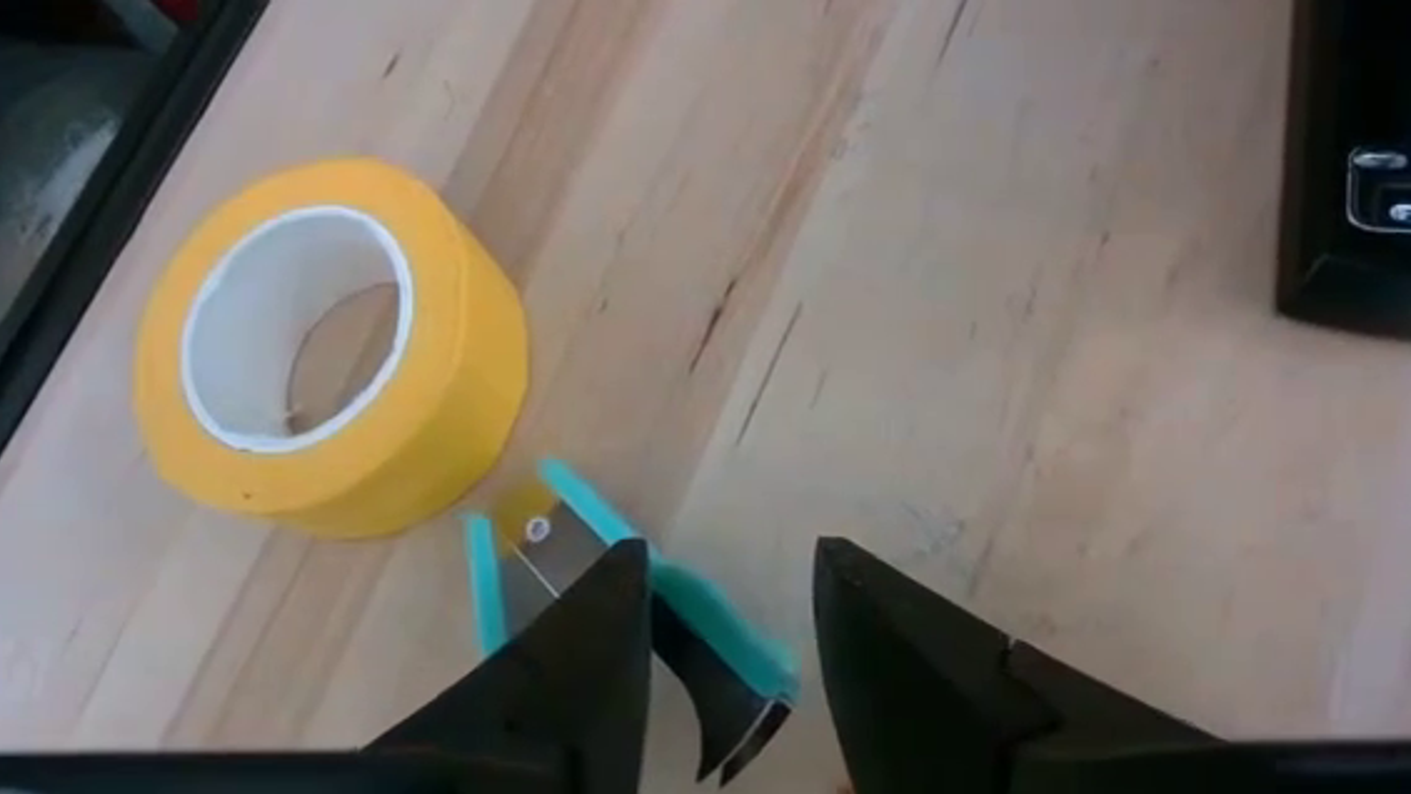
Estimate the yellow tape roll's real width, not how big it looks in the image. In m, please.
0.066
Along the viewing direction, how far away is the yellow tape roll? In m, please.
0.139
